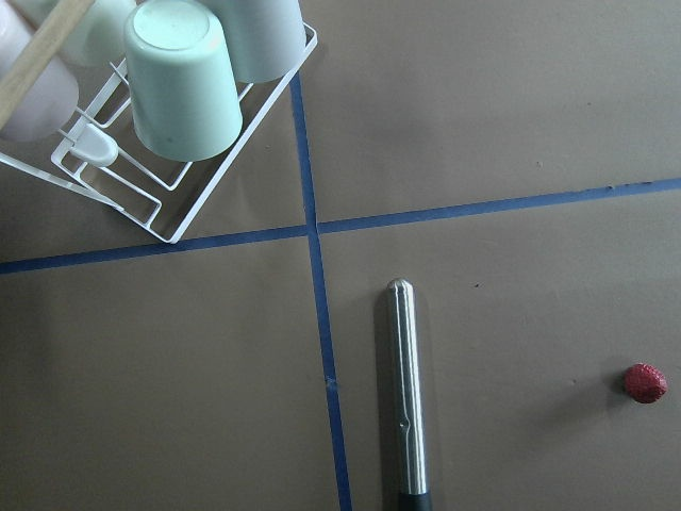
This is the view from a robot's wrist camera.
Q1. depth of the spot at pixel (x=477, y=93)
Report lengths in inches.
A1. 17.3 in

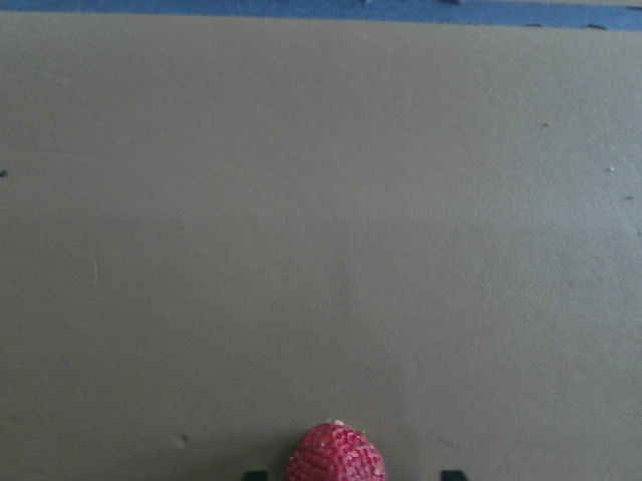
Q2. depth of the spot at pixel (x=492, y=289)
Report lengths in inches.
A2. 6.6 in

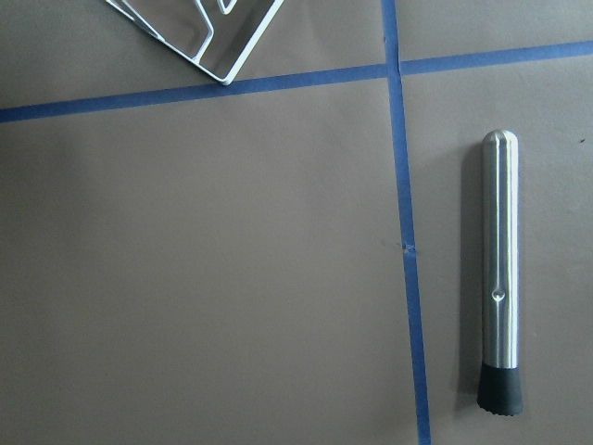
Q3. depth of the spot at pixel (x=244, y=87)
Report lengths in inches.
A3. 12.3 in

